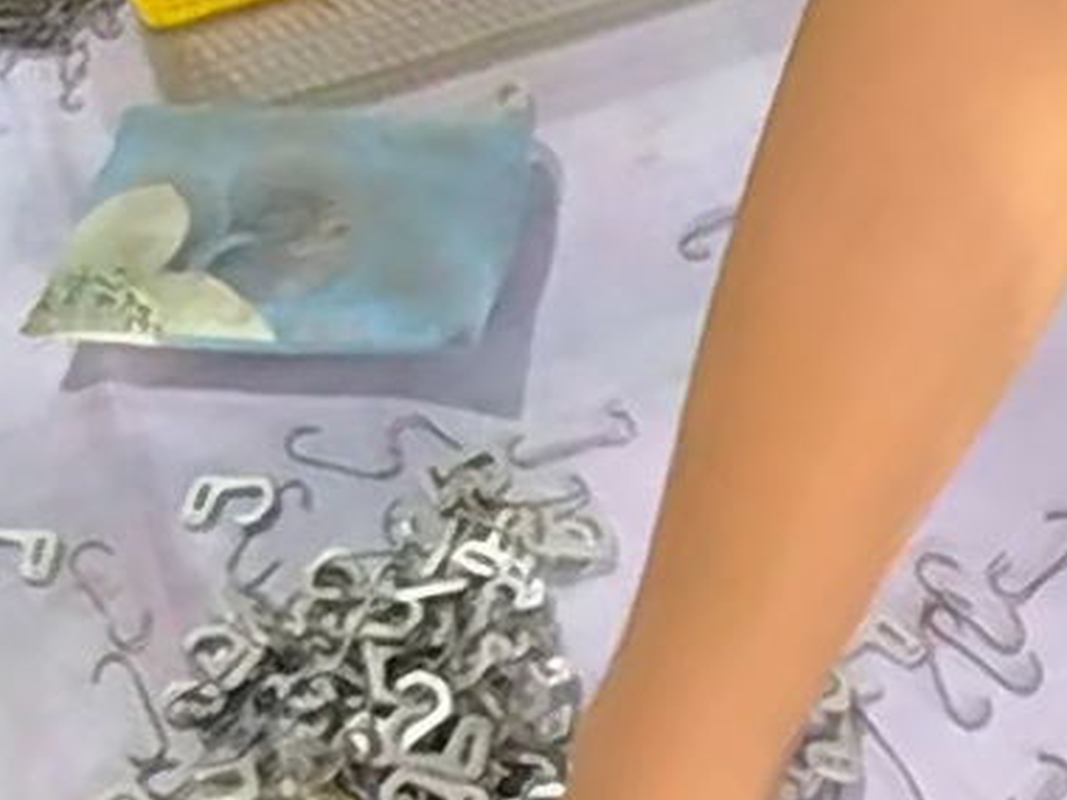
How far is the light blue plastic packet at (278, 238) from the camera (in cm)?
59.2
